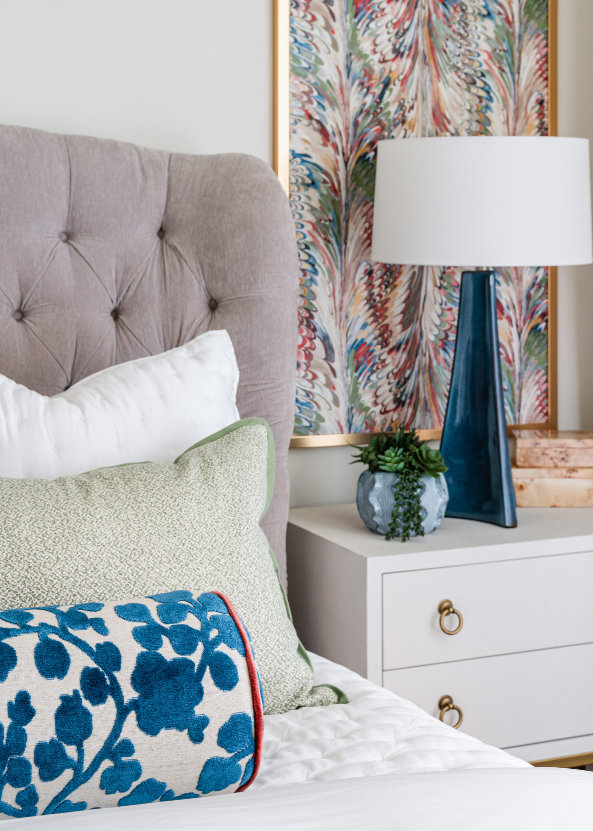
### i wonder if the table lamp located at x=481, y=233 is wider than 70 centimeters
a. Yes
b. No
b

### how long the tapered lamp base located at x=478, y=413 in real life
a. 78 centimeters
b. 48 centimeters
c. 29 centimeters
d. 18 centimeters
b

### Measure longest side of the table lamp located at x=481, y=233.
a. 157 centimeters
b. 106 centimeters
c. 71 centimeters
c

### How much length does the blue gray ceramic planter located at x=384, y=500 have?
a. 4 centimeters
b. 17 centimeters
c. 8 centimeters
b

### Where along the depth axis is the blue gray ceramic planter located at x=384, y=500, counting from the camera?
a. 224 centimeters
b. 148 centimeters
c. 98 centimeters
a

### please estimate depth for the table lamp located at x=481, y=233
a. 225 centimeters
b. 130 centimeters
a

